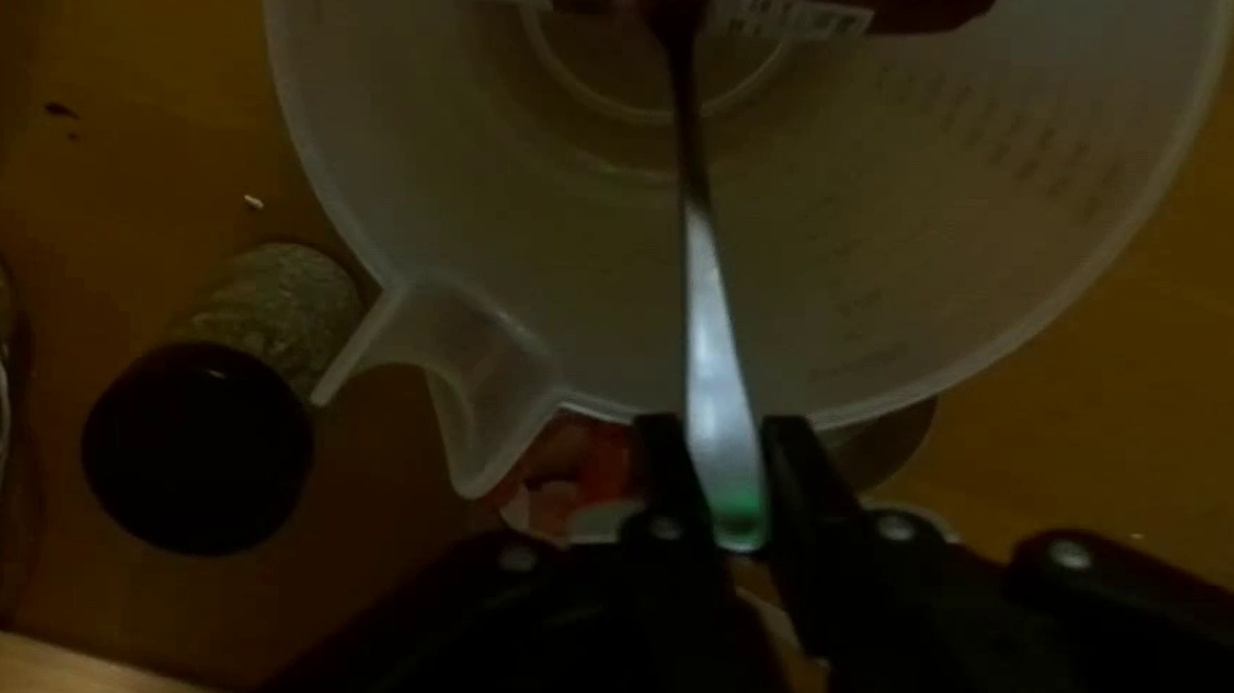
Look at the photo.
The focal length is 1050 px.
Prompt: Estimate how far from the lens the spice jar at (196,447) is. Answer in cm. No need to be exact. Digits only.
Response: 22

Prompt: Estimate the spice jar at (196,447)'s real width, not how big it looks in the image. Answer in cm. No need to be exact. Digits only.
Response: 4

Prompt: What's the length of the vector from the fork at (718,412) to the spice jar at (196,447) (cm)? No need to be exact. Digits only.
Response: 11

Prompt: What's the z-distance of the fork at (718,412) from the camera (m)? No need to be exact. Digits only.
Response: 0.17

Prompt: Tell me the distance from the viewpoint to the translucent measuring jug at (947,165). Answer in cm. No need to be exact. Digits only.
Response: 20

